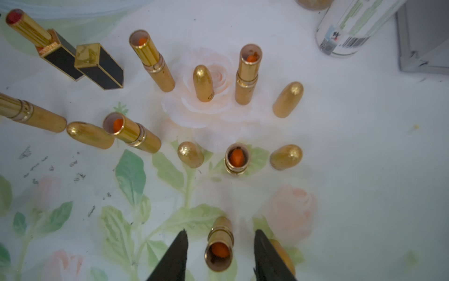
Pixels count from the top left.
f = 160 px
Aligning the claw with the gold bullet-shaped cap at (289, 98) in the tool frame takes 60 mm right and 61 mm up.
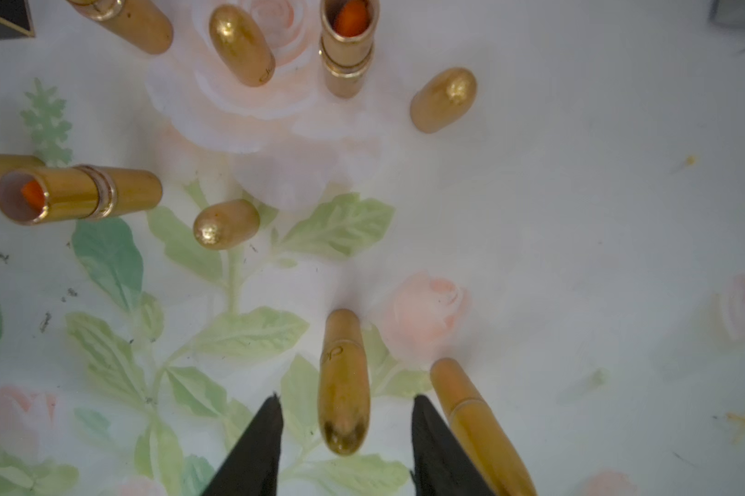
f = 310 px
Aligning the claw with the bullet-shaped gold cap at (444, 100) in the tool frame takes 36 mm right and 78 mm up.
